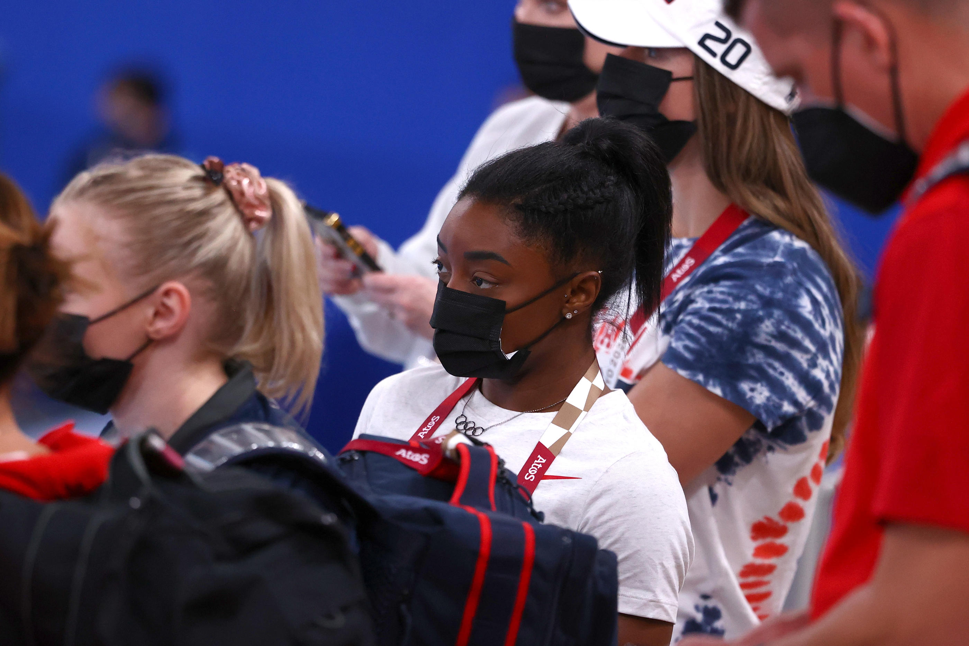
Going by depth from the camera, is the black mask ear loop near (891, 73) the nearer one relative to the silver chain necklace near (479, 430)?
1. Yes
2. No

1

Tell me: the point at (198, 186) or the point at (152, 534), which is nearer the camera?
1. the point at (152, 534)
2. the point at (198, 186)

1

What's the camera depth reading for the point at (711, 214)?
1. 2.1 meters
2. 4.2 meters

1

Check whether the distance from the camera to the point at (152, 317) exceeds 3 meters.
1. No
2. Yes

1

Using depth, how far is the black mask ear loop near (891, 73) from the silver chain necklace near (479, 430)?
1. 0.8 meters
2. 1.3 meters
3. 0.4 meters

1

